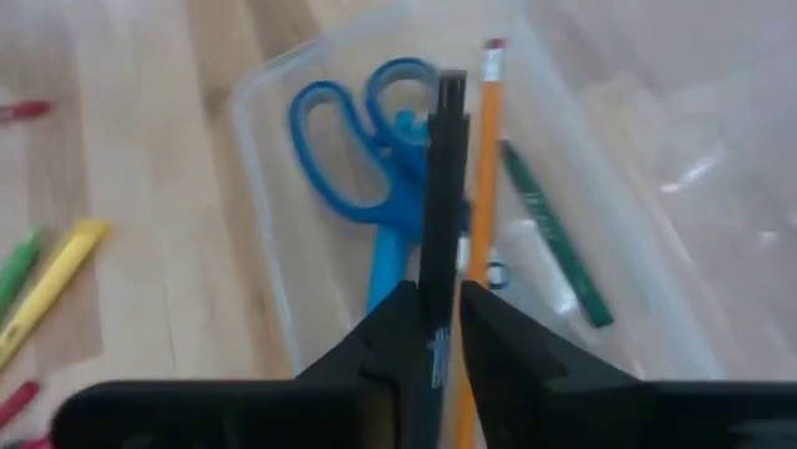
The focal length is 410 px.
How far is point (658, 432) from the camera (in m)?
0.037
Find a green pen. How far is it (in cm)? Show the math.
Pixel: (558, 252)
Edges: (504, 141), (603, 325)
Span in the image = √((603 - 504)² + (325 - 141)²) = 209 px
Physical span ≈ 8.9 cm
Distance from the camera = focal length × physical span / span in the image = 410 × 8.9 / 209 = 17.5 cm
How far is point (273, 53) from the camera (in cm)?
23.6
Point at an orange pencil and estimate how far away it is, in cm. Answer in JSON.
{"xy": [486, 164], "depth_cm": 17.0}
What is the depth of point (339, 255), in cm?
19.6
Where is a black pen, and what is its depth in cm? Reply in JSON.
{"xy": [438, 187], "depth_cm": 9.7}
